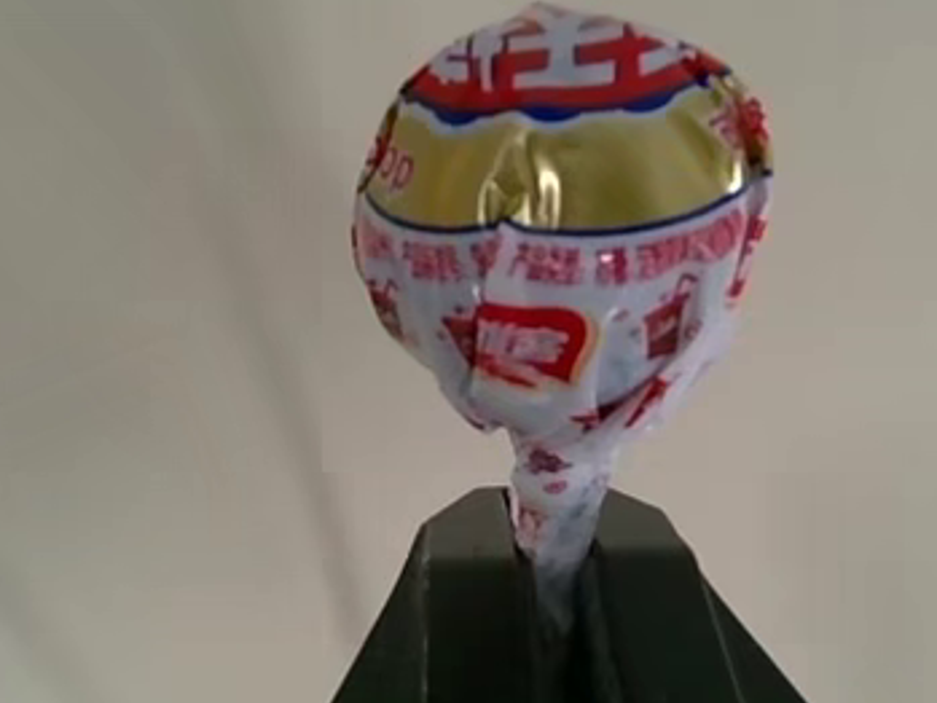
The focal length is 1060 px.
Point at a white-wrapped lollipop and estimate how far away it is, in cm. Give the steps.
Position in the image: (554, 229)
Opposite edges: (373, 145), (702, 368)
Size in pixels = sqrt((702 - 373)^2 + (368 - 145)^2) = 397 px
True size: about 2.9 cm
Distance from the camera = focal length * true size / size in pixels = 1060 * 2.9 / 397 = 7.7 cm
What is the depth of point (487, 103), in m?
0.075
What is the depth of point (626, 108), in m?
0.074
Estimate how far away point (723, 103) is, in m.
0.076
